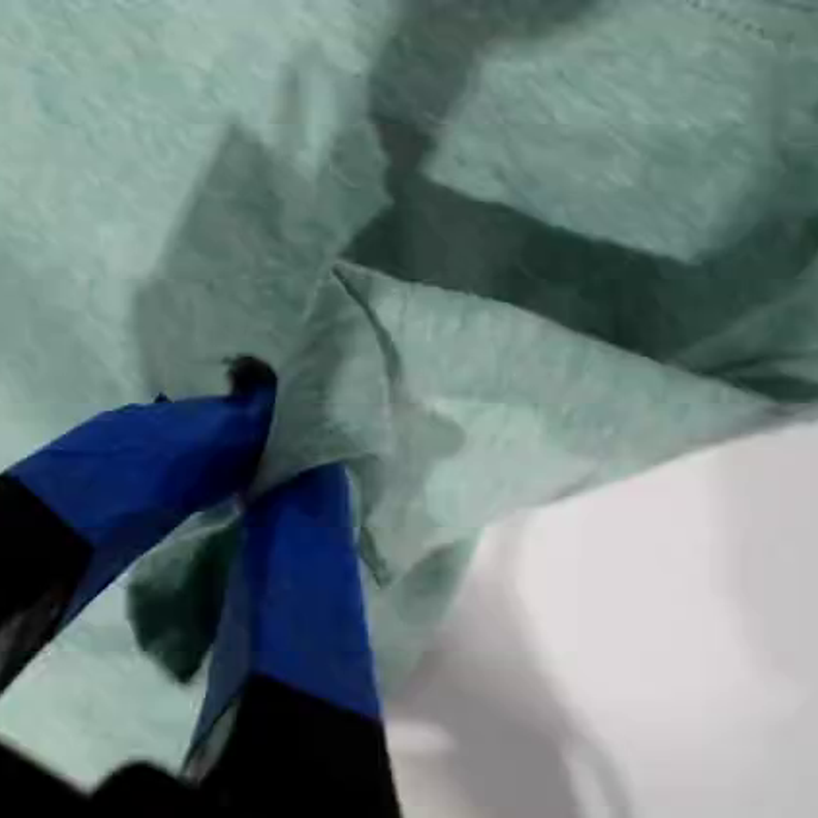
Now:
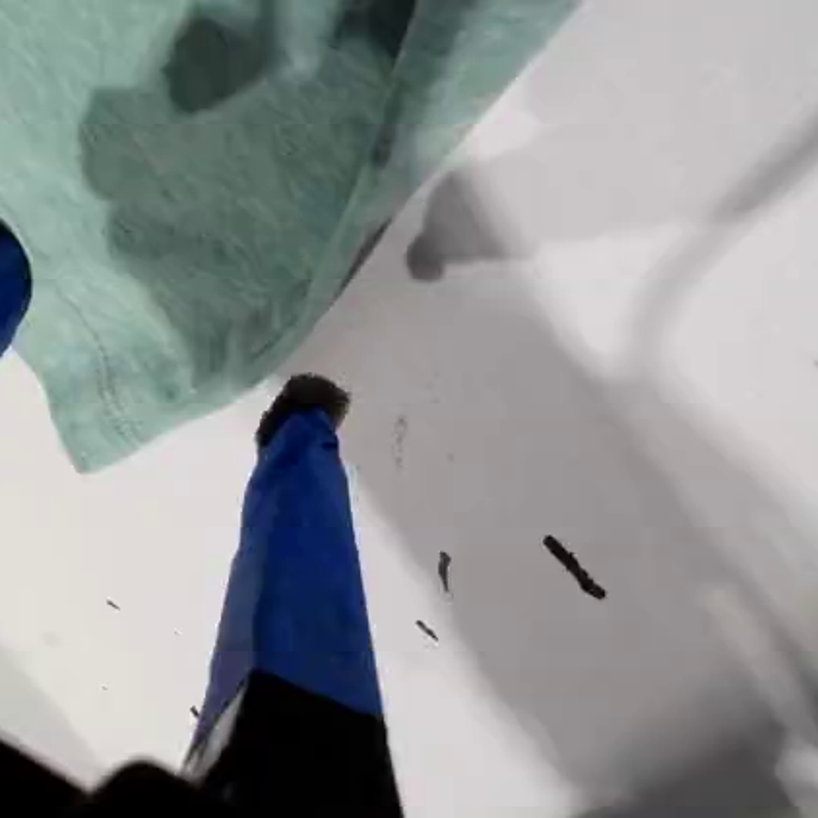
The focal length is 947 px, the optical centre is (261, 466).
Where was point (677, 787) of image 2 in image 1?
out of view
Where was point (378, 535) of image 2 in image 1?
out of view
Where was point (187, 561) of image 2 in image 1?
out of view
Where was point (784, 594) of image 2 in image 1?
out of view
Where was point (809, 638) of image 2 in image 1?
out of view
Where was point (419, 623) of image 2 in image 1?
out of view
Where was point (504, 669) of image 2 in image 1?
out of view
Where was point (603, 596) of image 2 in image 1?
out of view
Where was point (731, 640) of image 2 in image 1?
out of view
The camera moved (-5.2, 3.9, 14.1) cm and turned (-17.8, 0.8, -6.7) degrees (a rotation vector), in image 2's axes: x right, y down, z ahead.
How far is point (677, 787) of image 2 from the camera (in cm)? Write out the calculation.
Same point in image 1: out of view, so can't triangulate
Estimated depth: about 19.5 cm
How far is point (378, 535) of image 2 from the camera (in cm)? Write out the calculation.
Same point in image 1: out of view, so can't triangulate
Estimated depth: about 19.2 cm
